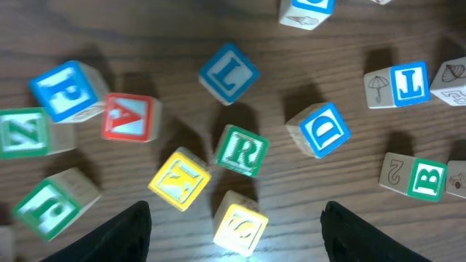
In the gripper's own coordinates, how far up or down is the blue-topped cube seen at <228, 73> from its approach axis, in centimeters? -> Up: 3.7 centimeters.
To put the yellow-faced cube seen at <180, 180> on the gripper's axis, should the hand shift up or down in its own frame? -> Down.
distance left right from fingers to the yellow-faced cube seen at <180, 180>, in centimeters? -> Left: 3.5 centimeters.
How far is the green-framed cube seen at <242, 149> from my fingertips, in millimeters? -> Approximately 70 millimeters.
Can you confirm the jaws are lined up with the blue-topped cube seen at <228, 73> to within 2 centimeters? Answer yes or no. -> No.
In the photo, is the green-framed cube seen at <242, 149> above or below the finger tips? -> Above.
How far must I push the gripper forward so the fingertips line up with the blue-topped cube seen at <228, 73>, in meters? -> Approximately 0.087 meters.
